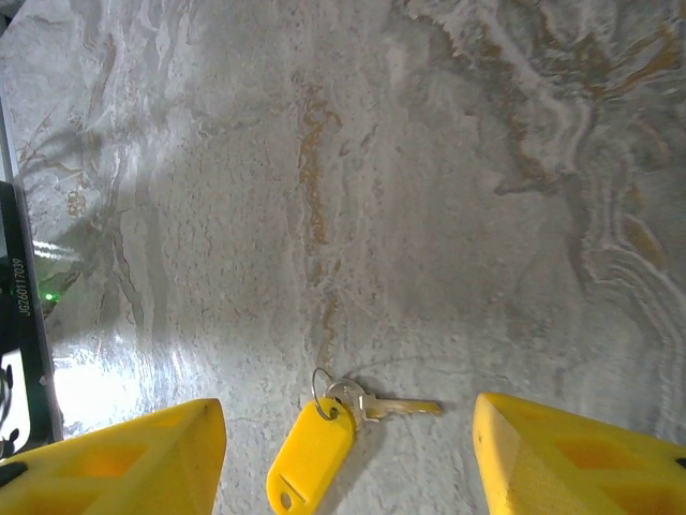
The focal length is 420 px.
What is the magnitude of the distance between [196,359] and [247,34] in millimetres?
161

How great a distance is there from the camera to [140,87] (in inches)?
9.76

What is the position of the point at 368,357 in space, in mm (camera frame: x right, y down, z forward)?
(8, 35, 147)

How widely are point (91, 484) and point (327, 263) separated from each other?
0.364 ft

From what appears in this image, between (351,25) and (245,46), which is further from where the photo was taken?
(245,46)

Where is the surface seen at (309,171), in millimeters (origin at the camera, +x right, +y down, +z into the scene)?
(-15, -36, 175)

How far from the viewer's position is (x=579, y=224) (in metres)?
0.12

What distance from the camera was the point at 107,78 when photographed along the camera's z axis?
10.57 inches

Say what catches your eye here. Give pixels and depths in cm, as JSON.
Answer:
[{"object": "yellow tag", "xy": [312, 456], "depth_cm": 14.6}, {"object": "pale brass key", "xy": [402, 408], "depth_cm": 13.8}]

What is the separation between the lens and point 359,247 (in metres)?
0.16

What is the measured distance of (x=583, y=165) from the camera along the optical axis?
0.12m

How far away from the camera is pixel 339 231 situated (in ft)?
0.53

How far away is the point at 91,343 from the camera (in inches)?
8.98

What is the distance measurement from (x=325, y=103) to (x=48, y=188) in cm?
22.1

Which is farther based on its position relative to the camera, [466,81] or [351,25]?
[351,25]

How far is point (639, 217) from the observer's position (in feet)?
0.38

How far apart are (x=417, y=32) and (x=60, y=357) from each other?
0.26m

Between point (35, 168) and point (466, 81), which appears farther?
point (35, 168)
